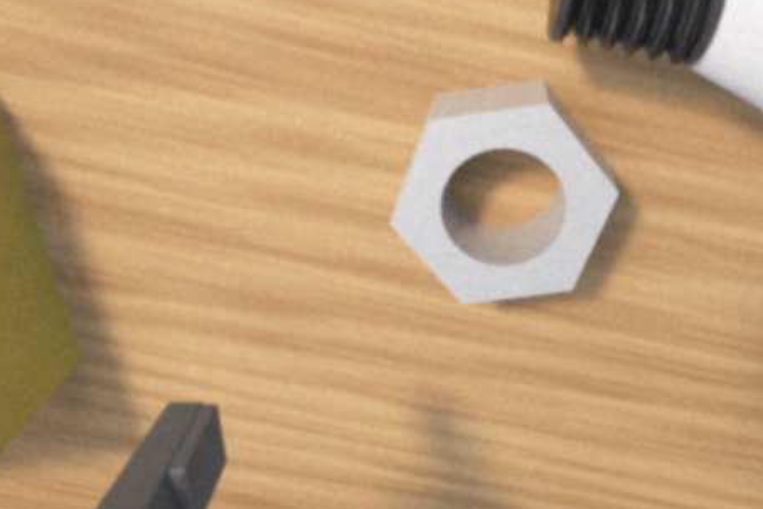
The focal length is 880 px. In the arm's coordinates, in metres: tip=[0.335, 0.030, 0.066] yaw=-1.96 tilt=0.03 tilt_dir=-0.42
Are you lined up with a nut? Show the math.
Nut: at (522, 246)
Spot straight below the gripper: (500, 269)
Offset right in the picture: about 0.005 m
Offset up in the picture: about 0.001 m
Picture right, in the arm's axes = (cos(yaw), sin(yaw)) = (cos(-1.96), sin(-1.96)) = (-0.379, -0.925)
Picture up, in the arm's axes = (-sin(yaw), cos(yaw)) = (0.925, -0.379)
Move = offset right * picture right + offset up * picture up = 0.005 * (-0.379, -0.925) + 0.001 * (0.925, -0.379) = (-0.001, -0.005) m
Target = tip + move = (0.335, 0.030) + (-0.001, -0.005) = (0.334, 0.025) m
Distance to move = sqrt((-0.001)^2 + (-0.005)^2) = 0.005 m
Lined up (within 0.02 m)? 0.005 < 0.02, so yes
